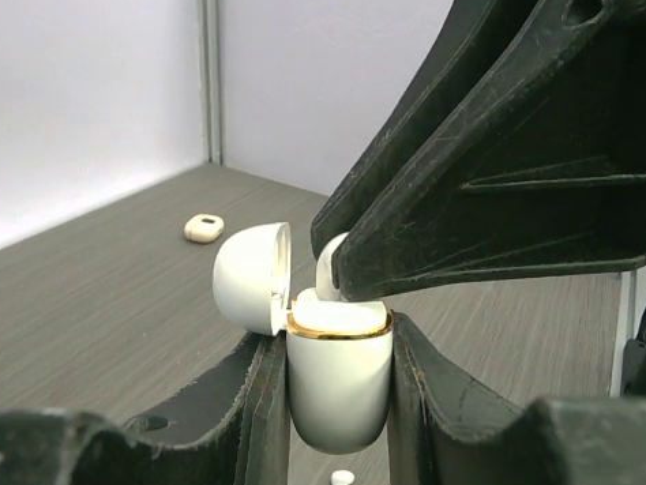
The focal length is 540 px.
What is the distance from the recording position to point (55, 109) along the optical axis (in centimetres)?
73.1

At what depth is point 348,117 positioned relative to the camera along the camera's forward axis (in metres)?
0.85

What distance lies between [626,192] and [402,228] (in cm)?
5.7

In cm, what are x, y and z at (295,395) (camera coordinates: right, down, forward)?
(-0.6, 3.2, 11.0)

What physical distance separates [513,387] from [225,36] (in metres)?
0.73

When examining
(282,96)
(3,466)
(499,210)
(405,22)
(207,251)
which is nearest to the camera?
(3,466)

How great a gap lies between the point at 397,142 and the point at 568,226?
0.05 m

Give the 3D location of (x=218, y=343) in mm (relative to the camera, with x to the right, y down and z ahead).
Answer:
(-104, 102, 539)

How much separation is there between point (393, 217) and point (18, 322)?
1.790ft

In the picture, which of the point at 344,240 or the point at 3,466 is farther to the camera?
the point at 344,240

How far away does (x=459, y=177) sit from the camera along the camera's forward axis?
0.400 feet

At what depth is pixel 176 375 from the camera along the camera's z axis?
0.50 m

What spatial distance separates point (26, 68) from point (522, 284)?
67.9 cm

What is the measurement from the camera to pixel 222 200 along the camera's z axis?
0.85m

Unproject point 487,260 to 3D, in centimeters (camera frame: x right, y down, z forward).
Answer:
(4.1, 0.5, 13.3)

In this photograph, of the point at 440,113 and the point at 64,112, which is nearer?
the point at 440,113

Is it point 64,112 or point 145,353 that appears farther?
point 64,112

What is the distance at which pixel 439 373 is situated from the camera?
0.10m

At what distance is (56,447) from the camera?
35mm

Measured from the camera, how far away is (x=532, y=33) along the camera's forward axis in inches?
4.46

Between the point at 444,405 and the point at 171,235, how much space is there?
69.3 centimetres

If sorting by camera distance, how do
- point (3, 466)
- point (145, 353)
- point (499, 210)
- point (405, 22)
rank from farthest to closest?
point (405, 22), point (145, 353), point (499, 210), point (3, 466)

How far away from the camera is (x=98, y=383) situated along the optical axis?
482 millimetres
